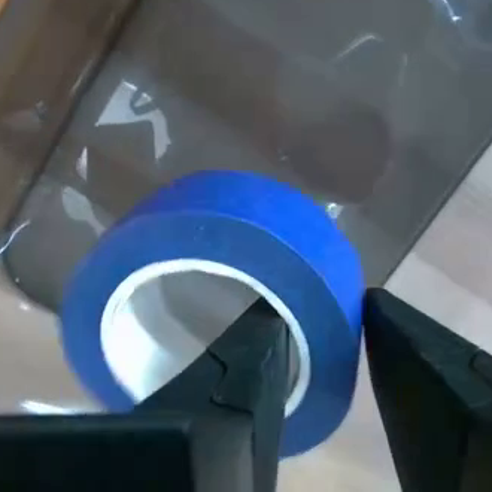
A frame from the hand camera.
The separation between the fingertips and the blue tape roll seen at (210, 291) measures seven centimetres.
